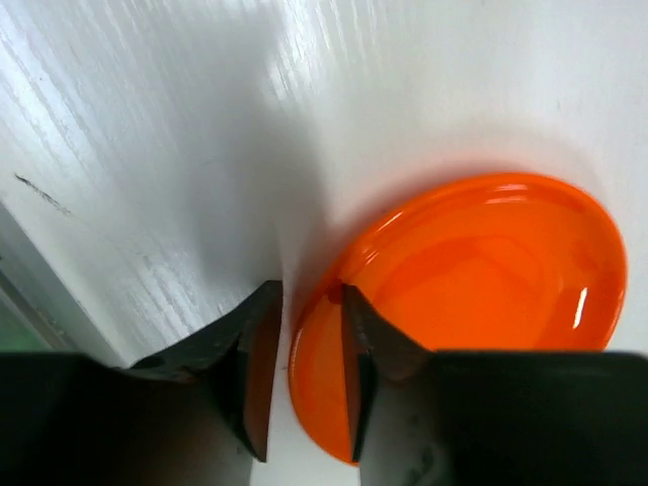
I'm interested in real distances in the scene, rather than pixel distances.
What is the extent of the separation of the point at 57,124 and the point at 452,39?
11.9 cm

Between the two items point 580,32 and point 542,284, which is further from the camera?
point 542,284

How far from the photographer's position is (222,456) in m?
0.069

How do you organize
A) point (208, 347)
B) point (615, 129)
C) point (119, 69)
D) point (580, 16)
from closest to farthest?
point (208, 347) < point (119, 69) < point (580, 16) < point (615, 129)

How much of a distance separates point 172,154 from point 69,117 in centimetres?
2.8

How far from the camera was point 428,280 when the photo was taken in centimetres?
15.7

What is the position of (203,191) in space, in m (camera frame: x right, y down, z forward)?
(-0.038, -0.017, 0.126)

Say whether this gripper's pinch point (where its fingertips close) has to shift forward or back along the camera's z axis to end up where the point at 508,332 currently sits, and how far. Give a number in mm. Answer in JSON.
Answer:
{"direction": "forward", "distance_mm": 29}

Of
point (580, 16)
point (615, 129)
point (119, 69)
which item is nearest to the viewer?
point (119, 69)

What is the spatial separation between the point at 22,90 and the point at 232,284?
8.2 cm

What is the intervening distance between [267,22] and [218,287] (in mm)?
86

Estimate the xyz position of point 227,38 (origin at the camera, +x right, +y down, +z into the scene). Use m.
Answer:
(-0.027, -0.058, 0.109)

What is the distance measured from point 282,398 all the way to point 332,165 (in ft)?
0.339

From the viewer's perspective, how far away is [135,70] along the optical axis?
10.8 cm

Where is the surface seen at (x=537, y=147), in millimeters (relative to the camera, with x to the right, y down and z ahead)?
(79, -37, 147)

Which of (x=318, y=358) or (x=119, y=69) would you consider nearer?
(x=119, y=69)

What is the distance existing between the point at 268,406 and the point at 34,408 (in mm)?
101

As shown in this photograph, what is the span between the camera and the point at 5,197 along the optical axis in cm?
11.4

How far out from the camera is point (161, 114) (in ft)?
0.374

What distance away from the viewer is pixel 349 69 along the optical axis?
0.120 meters

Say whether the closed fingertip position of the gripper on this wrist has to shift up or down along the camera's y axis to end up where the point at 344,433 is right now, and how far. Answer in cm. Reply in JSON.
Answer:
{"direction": "down", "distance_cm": 6.9}

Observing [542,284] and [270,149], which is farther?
[542,284]

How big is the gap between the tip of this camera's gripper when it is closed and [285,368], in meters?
0.038

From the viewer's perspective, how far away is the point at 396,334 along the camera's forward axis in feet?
0.306

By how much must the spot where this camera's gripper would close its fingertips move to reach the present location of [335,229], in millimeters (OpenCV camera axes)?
(10, -23, -7)

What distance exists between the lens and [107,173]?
0.117 metres

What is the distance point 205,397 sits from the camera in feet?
0.202
